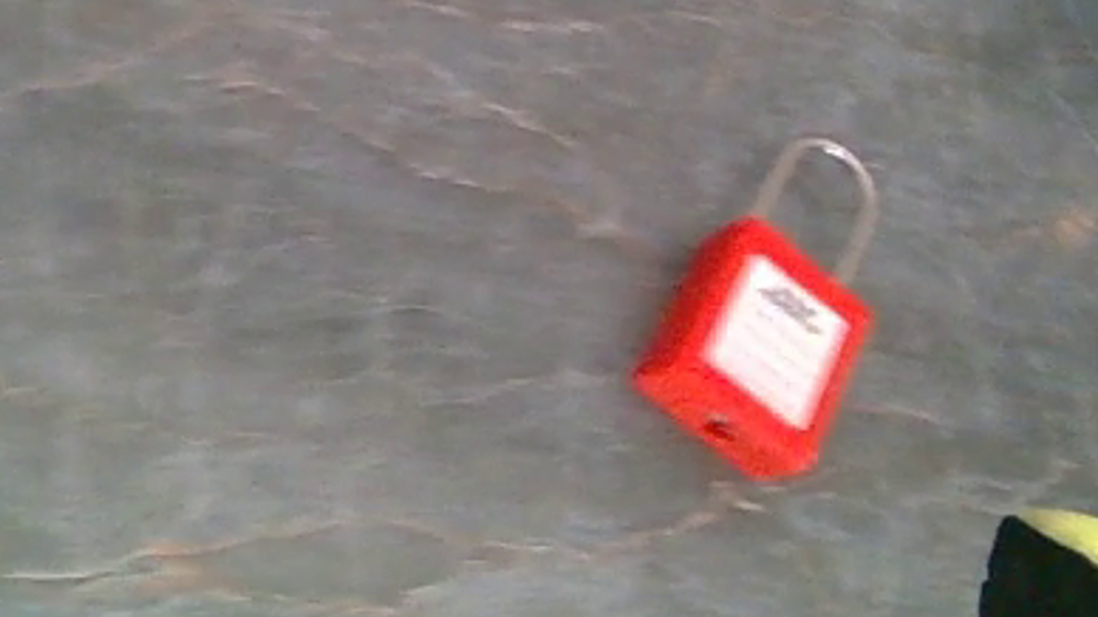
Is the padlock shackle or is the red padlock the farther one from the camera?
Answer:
Farther: the padlock shackle
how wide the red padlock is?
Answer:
Somewhere near 41 mm.
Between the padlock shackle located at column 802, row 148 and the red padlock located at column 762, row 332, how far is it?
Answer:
Approximately 65 mm.
